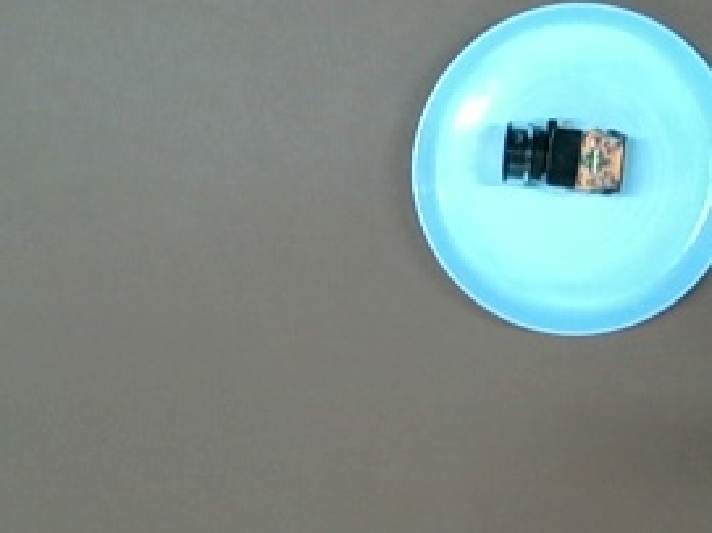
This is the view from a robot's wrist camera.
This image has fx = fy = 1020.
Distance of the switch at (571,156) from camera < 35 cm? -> no
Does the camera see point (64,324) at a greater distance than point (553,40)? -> yes
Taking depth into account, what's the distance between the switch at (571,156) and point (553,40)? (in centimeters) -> I'd say 6.7 cm.
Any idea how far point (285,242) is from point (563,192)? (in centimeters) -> I get 16.9 cm.
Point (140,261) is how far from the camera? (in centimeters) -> Maybe 64.6 cm.
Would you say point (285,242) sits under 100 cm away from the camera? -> yes
